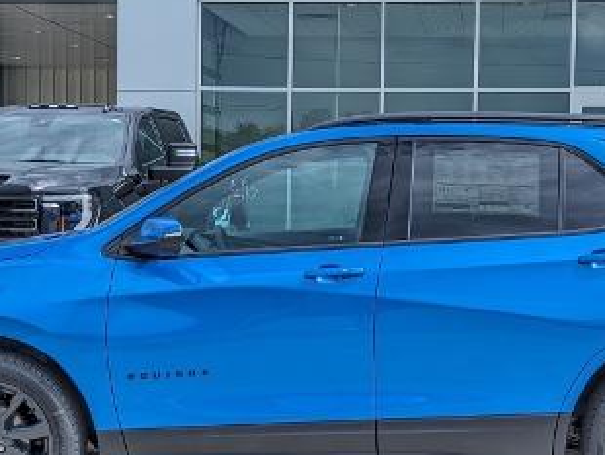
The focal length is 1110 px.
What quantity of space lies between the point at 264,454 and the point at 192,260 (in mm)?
885

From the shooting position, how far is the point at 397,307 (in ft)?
15.4

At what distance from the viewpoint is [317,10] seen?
52.9 feet

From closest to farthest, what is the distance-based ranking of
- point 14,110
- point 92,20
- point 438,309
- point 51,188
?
point 438,309
point 51,188
point 14,110
point 92,20

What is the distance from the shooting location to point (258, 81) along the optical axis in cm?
1633

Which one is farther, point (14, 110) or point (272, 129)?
point (272, 129)

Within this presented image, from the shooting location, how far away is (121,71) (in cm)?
1639

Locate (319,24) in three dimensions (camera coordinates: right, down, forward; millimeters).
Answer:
(245, -2939, 16141)

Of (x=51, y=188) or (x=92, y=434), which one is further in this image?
(x=51, y=188)

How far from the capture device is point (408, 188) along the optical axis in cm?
488

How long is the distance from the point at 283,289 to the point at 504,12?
11900 mm

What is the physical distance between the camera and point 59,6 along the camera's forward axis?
1820cm

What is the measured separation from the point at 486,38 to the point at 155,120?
22.6 feet

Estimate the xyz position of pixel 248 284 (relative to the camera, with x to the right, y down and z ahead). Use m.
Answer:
(-0.23, 0.24, 4.72)

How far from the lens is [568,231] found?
4.77 metres

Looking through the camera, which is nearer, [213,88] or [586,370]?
[586,370]

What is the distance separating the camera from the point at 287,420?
15.5 feet

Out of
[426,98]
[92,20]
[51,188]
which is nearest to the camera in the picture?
[51,188]

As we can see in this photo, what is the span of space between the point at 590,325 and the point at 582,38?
1169 cm

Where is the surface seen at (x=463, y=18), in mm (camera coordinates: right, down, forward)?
(2299, -2980, 15805)

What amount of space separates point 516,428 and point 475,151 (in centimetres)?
123

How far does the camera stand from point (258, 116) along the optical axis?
1631 centimetres

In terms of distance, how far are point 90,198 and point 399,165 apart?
3.79m
